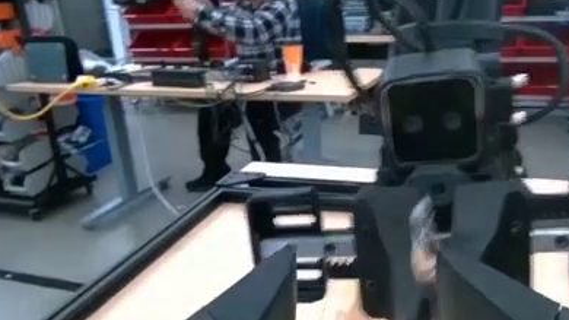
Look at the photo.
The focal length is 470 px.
please estimate depth for the spot at (60, 95)
Measure in meters. About 2.564 meters.
Would the spot at (327, 259) be farther from the viewpoint than the spot at (34, 304)? Return a boolean. false
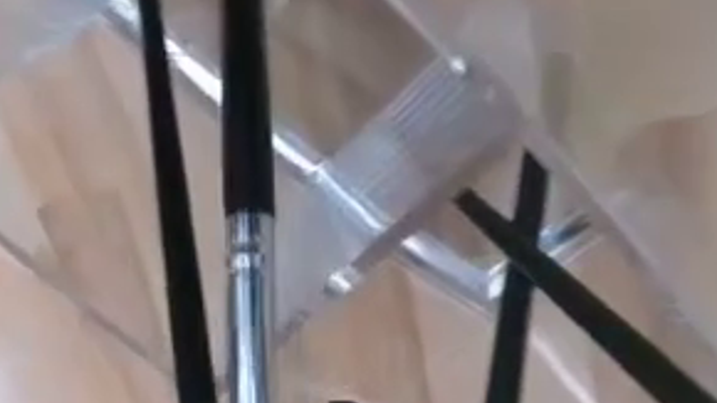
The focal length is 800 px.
please estimate depth for the spot at (688, 38)
Measure in meters. About 0.173 meters.
